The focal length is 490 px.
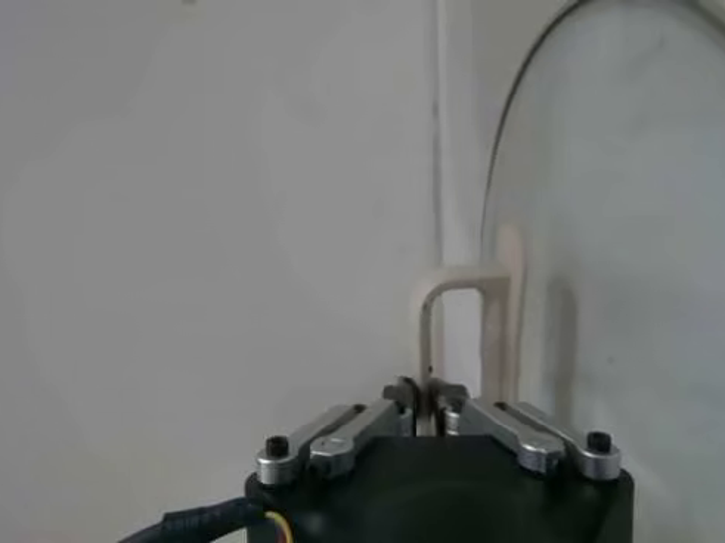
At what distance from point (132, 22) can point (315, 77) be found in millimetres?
196

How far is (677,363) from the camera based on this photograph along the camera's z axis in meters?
0.141

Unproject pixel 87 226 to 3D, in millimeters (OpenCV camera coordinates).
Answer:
(-311, -51, 572)

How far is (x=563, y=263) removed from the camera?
0.211 meters

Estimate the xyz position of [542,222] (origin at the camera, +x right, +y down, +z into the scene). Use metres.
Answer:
(0.087, -0.024, 0.229)

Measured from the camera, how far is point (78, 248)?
578 mm

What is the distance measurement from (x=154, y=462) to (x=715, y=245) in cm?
67.5

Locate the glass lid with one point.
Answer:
(657, 264)

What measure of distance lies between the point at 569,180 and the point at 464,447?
0.118 metres

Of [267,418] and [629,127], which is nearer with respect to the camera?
[629,127]

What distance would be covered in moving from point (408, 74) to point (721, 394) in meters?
0.482

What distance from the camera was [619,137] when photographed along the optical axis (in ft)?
0.535

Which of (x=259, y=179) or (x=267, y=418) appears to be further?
(x=267, y=418)

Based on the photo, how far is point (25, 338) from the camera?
1.973ft

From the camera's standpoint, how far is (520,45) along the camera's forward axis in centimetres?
26.3

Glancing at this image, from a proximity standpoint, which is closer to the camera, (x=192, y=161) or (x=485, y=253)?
(x=485, y=253)

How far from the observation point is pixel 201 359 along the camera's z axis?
1.985 ft

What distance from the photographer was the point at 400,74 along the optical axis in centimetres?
53.3
